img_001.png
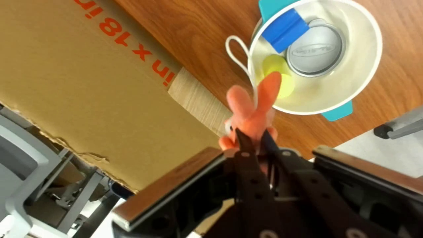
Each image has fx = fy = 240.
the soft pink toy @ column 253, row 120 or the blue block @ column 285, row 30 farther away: blue block
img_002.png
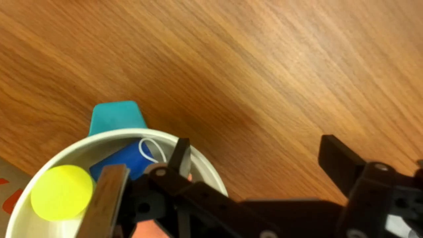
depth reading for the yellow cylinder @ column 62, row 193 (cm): 13.8
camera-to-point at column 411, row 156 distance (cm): 24.0
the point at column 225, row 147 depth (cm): 21.8
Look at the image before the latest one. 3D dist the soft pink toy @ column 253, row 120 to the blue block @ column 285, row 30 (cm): 14.2
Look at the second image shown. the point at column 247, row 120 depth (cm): 21.3
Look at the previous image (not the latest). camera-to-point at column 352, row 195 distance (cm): 10.9
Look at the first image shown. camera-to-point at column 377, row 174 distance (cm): 10.7
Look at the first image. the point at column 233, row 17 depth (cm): 29.1
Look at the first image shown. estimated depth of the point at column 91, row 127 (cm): 24.0
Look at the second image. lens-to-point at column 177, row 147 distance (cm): 13.8
